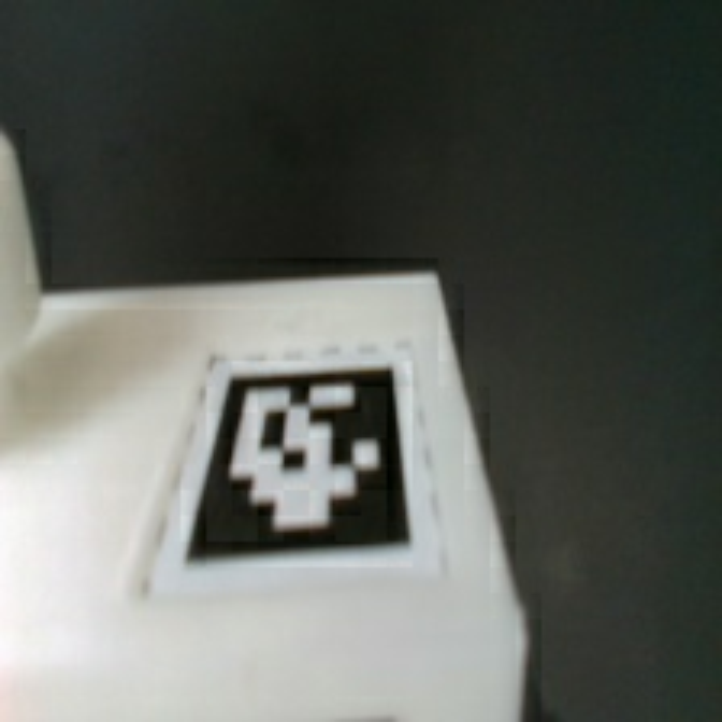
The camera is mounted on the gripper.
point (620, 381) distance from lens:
5.4 in.
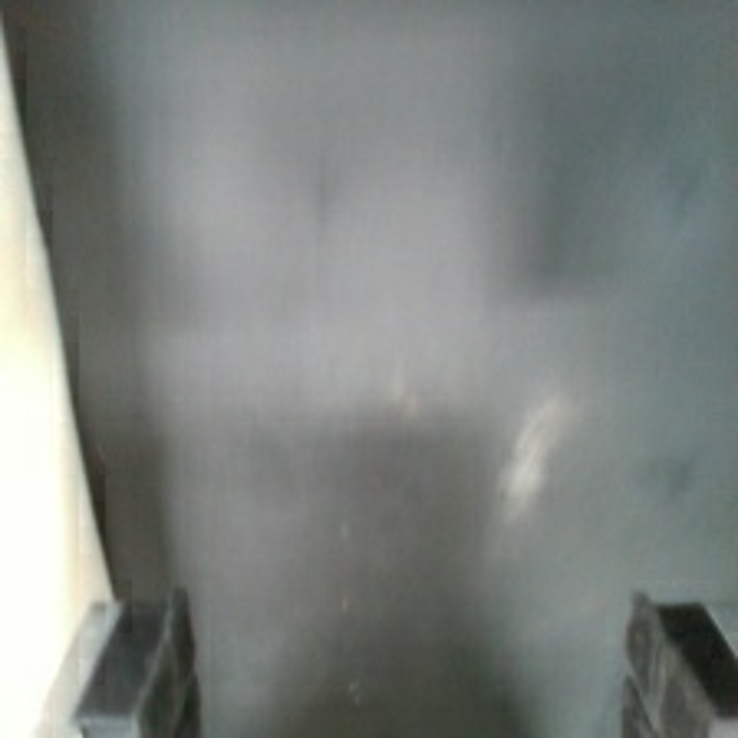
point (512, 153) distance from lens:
3.6 in.
